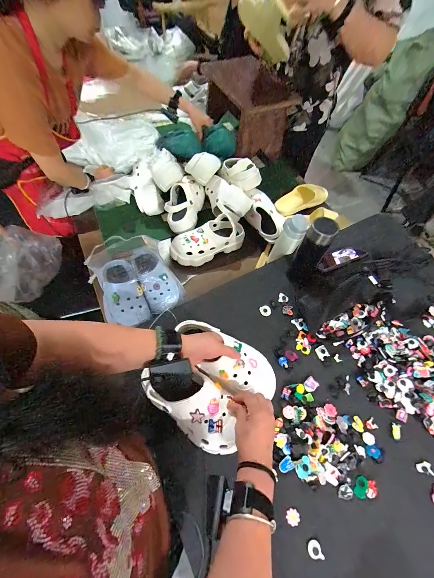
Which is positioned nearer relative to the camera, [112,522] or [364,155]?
[112,522]

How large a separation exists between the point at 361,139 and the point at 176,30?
59.07 inches

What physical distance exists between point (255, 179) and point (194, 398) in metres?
0.75

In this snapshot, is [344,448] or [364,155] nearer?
[344,448]

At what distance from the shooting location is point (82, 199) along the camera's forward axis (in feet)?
2.86

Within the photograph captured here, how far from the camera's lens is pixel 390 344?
586 mm

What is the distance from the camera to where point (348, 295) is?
63.2cm

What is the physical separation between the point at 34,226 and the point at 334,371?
1.21 m

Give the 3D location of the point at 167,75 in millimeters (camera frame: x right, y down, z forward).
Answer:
(-295, -1281, 1422)

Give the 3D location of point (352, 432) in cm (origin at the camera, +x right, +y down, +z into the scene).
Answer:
(29.0, 30.8, 50.8)

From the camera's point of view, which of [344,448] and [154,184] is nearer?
[344,448]

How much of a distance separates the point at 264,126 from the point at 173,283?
77.6 centimetres

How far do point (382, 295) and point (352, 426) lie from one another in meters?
0.35

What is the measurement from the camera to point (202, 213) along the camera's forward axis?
91.6 centimetres

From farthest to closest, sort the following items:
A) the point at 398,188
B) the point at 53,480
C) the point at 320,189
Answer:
the point at 398,188 > the point at 320,189 > the point at 53,480

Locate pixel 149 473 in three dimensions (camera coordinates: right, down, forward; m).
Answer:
(-0.084, 0.233, 0.299)

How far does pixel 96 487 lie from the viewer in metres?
0.21

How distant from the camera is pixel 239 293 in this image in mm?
673

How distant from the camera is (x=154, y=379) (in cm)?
38.5

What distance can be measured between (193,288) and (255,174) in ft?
1.50

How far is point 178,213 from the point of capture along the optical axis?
0.83 meters

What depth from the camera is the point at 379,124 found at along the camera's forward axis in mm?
1769

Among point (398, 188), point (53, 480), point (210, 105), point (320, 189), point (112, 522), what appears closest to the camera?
point (53, 480)
